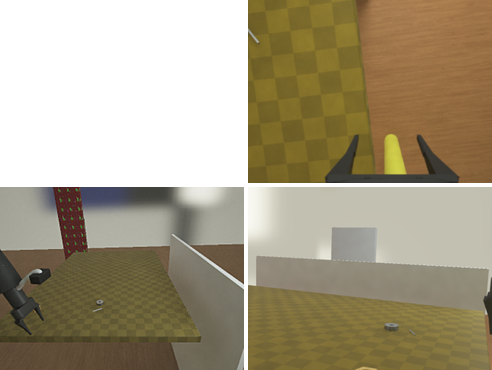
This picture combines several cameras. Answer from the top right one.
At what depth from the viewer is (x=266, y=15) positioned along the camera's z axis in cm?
23.5

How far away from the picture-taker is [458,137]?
38.12 inches

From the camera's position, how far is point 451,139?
0.973 m

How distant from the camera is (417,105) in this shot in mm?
994

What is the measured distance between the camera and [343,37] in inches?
8.83

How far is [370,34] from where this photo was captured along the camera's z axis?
101.9 centimetres

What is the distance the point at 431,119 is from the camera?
985mm

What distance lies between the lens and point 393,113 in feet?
3.318
